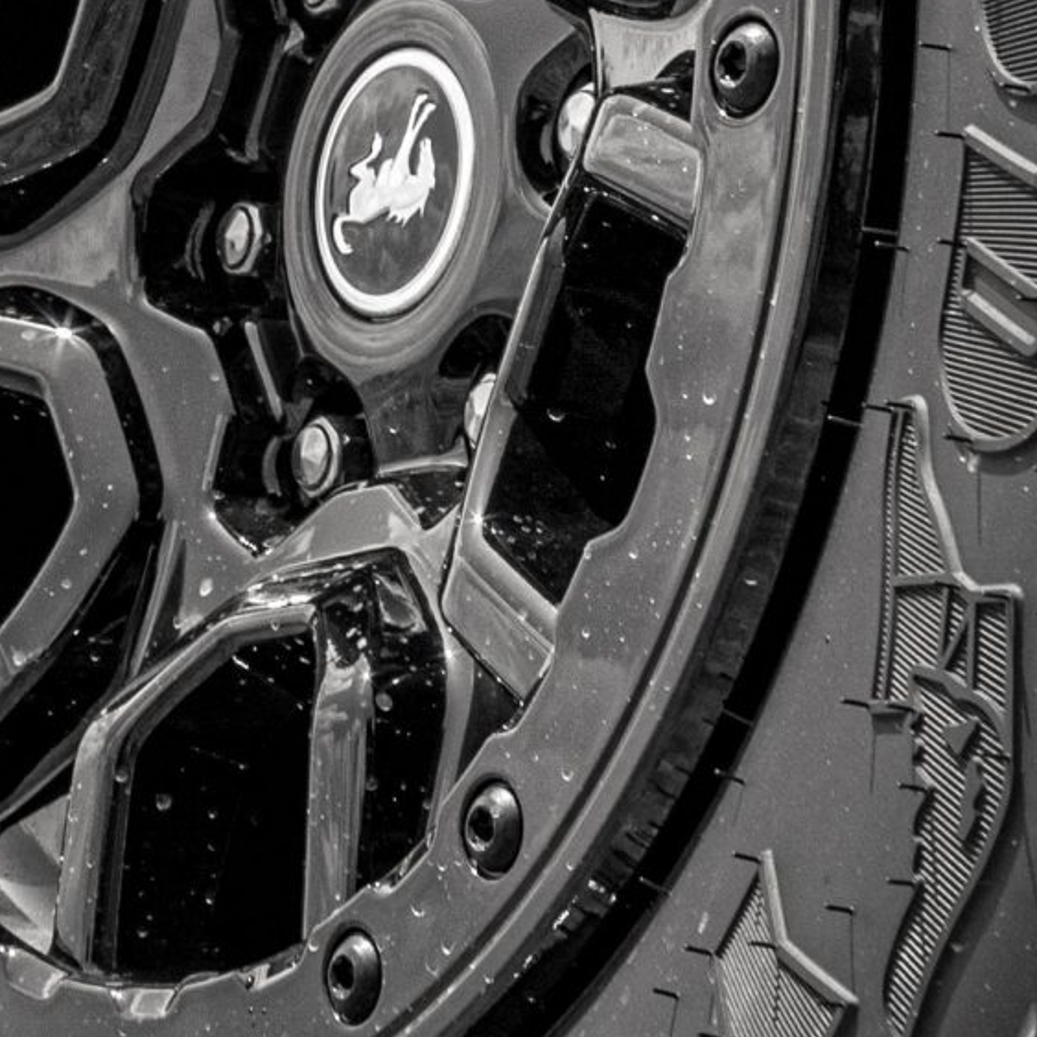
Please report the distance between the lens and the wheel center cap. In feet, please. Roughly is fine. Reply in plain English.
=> 4 feet from the camera.
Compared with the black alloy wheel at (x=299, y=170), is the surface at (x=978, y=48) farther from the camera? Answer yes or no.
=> No
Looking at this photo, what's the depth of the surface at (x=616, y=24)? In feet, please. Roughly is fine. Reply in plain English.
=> Approximately 4 feet.
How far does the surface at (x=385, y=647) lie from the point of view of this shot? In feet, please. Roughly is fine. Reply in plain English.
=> That's 4 feet.
